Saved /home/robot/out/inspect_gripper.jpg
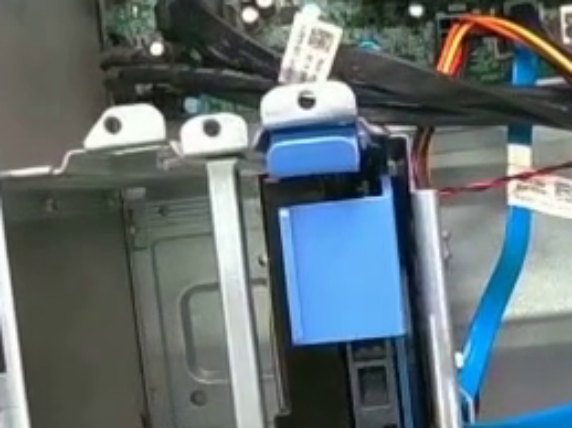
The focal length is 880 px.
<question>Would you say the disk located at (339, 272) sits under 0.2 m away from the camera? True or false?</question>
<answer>true</answer>
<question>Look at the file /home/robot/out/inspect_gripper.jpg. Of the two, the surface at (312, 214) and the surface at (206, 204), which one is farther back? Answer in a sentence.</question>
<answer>That's the surface at (206, 204).</answer>
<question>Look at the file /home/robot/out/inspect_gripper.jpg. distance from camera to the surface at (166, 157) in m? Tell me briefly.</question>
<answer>Close to 0.175 m.</answer>
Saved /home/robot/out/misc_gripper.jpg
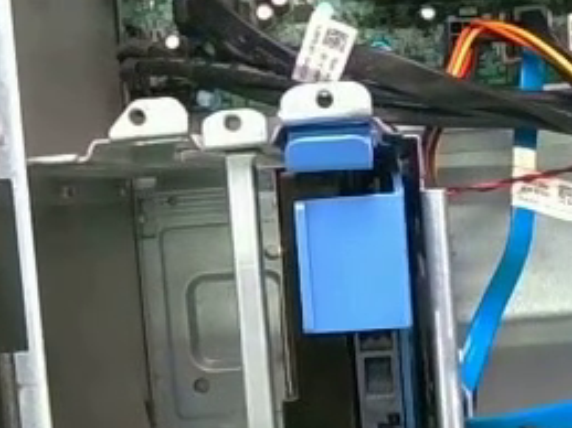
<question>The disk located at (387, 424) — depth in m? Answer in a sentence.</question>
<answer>It's 0.175 m away.</answer>
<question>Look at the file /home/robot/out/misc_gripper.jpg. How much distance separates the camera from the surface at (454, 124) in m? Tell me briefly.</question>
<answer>Somewhere near 0.248 m.</answer>
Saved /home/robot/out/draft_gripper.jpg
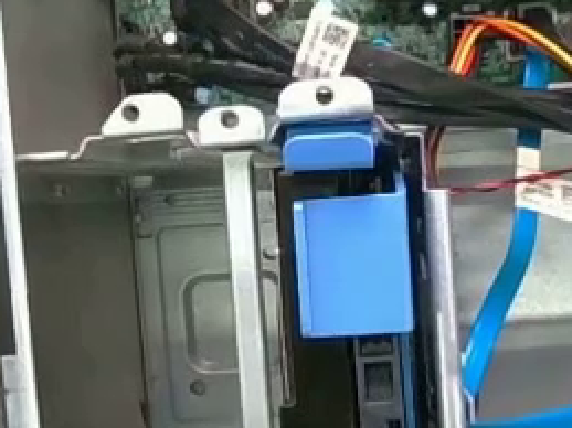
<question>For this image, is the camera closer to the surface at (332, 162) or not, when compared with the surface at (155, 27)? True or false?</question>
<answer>true</answer>
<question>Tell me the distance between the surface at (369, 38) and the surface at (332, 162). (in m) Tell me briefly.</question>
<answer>Roughly 0.150 m.</answer>
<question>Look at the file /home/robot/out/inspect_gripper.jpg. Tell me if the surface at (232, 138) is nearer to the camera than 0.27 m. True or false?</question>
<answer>true</answer>
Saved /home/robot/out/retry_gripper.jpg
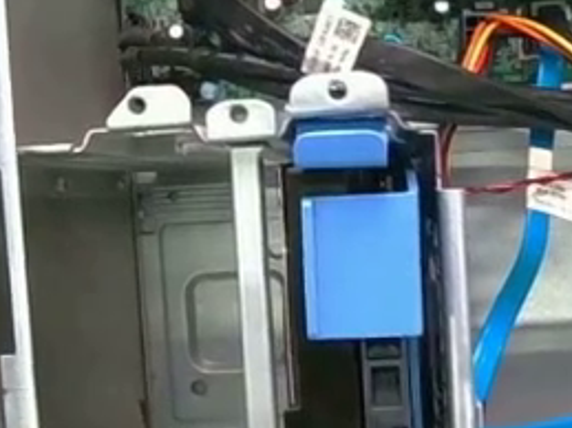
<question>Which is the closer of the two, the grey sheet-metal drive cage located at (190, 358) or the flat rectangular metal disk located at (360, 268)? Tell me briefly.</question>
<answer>Should be the flat rectangular metal disk.</answer>
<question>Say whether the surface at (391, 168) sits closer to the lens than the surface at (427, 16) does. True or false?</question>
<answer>true</answer>
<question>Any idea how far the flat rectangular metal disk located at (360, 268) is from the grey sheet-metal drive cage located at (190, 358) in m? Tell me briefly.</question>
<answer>Around 0.172 m.</answer>
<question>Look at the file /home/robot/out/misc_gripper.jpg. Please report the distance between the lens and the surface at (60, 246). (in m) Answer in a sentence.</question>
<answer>It's 0.241 m away.</answer>
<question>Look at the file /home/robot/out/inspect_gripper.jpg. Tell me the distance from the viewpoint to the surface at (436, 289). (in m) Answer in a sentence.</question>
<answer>The camera is 0.171 m from the surface at (436, 289).</answer>
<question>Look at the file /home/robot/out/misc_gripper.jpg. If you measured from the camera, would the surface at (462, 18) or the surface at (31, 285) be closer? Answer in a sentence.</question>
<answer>The surface at (31, 285) is the nearer one.</answer>
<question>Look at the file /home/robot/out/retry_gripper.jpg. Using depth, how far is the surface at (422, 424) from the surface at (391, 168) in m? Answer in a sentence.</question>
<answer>I'd say 0.049 m.</answer>
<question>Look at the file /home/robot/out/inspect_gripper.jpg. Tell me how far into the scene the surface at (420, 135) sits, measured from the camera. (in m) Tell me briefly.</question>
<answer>Roughly 0.246 m from the viewpoint.</answer>
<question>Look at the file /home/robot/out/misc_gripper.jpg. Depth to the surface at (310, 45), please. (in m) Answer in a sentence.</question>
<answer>It's 0.238 m away.</answer>
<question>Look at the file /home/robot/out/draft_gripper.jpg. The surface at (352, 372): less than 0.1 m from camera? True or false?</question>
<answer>false</answer>
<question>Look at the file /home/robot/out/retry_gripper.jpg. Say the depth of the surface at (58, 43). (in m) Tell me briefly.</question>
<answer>0.237 m from the camera.</answer>
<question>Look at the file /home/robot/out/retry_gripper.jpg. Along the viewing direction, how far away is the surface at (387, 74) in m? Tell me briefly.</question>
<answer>Roughly 0.229 m from the viewpoint.</answer>
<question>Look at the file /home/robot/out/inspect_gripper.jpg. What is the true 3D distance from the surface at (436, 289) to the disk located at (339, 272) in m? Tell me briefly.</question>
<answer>Approximately 0.022 m.</answer>
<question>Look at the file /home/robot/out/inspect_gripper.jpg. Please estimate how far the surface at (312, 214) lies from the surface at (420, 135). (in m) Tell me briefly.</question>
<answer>0.093 m</answer>
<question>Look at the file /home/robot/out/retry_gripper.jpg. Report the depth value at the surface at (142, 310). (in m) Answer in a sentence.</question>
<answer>The surface at (142, 310) sits about 0.318 m away.</answer>
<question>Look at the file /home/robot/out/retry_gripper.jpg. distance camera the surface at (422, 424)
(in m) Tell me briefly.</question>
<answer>Maybe 0.165 m.</answer>
